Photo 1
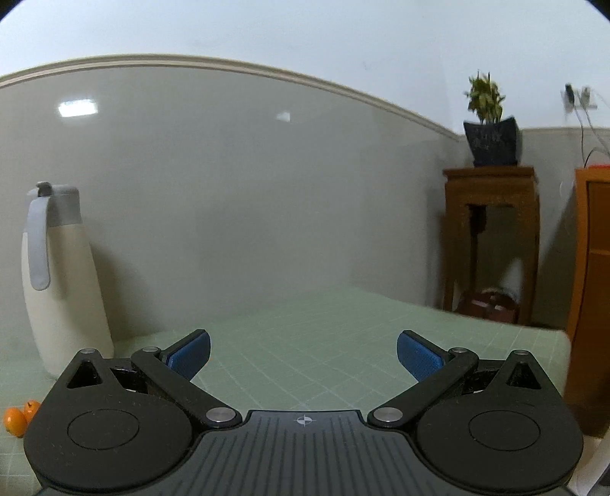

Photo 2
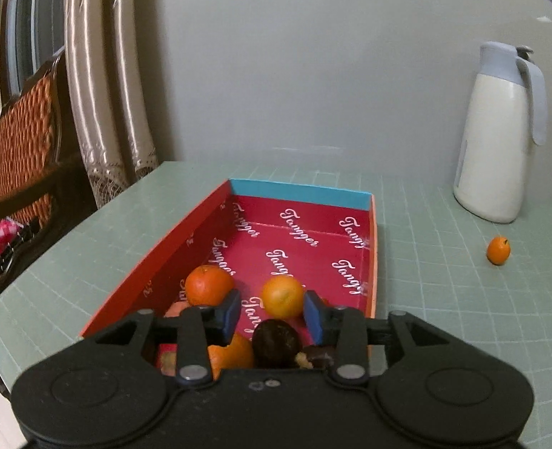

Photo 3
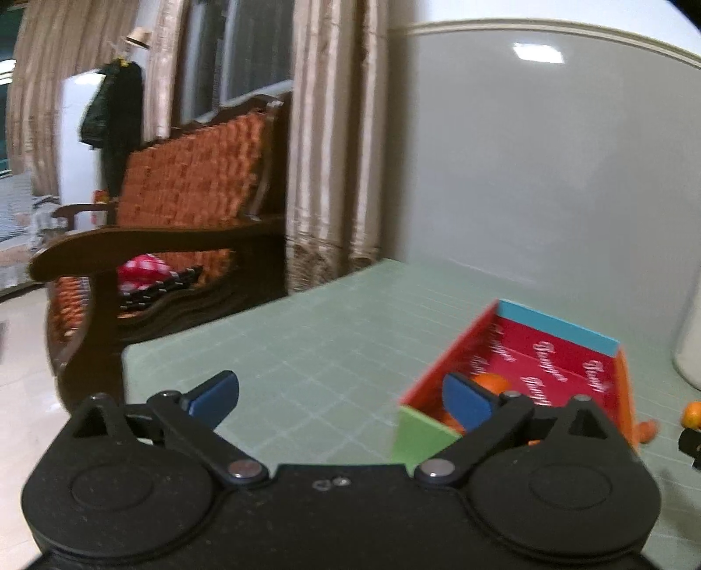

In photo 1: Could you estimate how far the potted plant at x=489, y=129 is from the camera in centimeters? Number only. 70.6
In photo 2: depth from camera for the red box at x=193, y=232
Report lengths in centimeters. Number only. 24.8
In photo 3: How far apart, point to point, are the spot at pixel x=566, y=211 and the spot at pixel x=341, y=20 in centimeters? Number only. 56.9
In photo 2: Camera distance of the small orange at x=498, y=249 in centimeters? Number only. 22.1
